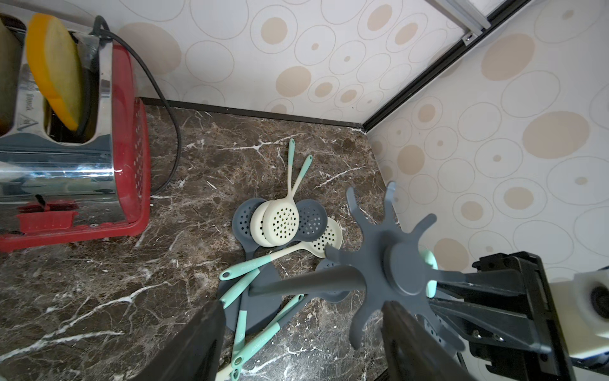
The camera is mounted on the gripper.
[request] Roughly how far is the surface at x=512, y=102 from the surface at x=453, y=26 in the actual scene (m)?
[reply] 0.248 m
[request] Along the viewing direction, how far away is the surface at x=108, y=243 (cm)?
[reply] 36.4 cm
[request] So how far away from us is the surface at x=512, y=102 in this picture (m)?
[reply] 0.567 m
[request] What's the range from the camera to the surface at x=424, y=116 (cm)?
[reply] 75.2 cm
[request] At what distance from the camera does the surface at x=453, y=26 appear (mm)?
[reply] 575 mm
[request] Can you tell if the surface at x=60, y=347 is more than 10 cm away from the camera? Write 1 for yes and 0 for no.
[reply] 1
